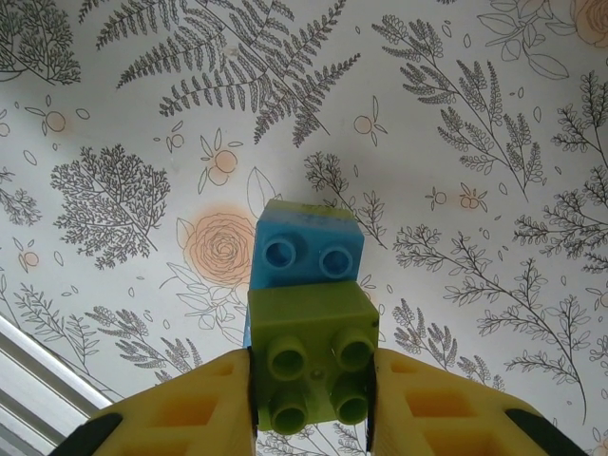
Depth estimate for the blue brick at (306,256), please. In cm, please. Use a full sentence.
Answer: In this image, the depth of the blue brick at (306,256) is roughly 10.5 cm.
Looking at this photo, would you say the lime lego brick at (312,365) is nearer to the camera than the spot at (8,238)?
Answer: yep
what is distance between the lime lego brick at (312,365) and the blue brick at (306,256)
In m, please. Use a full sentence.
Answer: The Euclidean distance from the lime lego brick at (312,365) to the blue brick at (306,256) measures 0.030 m.
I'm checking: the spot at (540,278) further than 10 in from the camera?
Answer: nope
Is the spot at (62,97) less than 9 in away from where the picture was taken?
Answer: yep
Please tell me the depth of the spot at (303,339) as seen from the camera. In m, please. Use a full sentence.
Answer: The distance from the camera to the spot at (303,339) is 0.088 m.
